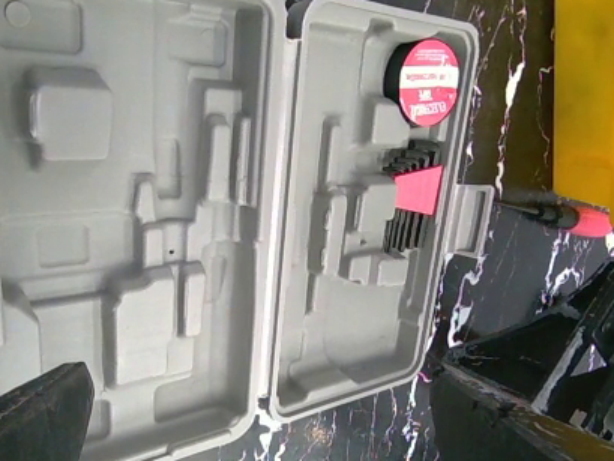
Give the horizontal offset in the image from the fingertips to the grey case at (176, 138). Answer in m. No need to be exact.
0.03 to the left
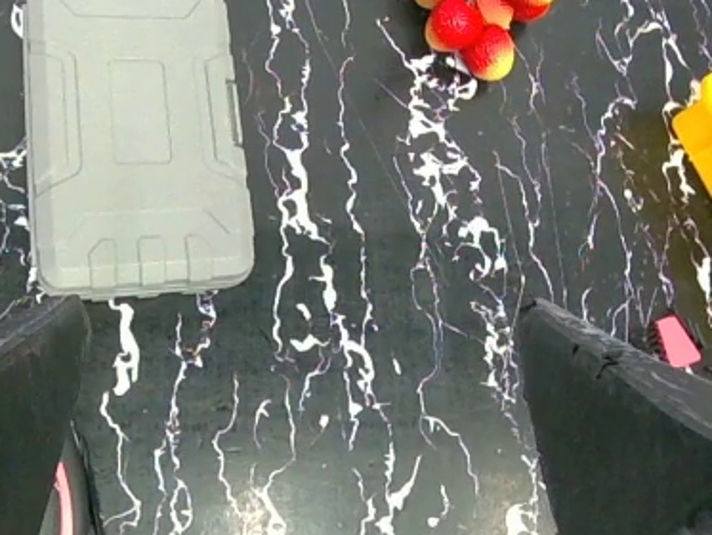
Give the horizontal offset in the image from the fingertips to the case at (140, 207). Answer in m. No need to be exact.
0.09 to the left
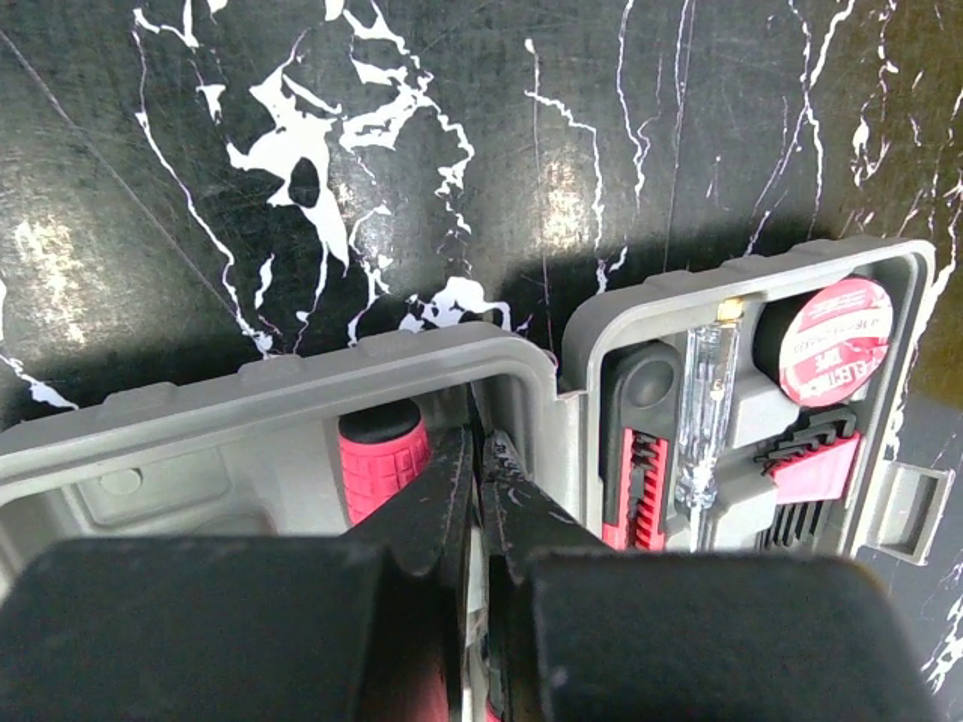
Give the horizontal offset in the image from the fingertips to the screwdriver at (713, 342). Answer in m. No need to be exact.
0.06 to the right
